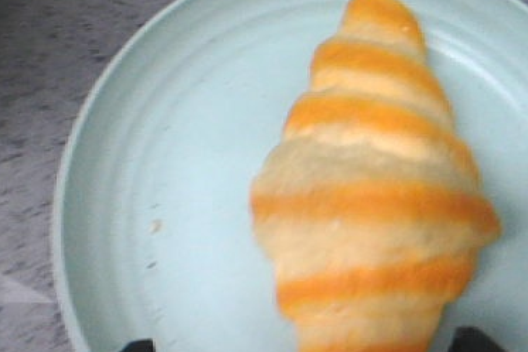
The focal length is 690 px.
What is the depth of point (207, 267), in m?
0.26
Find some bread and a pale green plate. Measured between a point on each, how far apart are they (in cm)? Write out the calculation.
Bread: at (374, 219), depth ≈ 21.7 cm
Pale green plate: at (159, 259), depth ≈ 25.7 cm
Difference in the image plane ≈ 7.8 cm
Depth difference = 25.7 - 21.7 = 4.0 cm
Total distance = √(difference in the image plane² + depth difference²) = √(7.8² + 4.0²) = 8.8 cm
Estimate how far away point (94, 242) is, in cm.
24.8
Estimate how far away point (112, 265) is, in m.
0.25
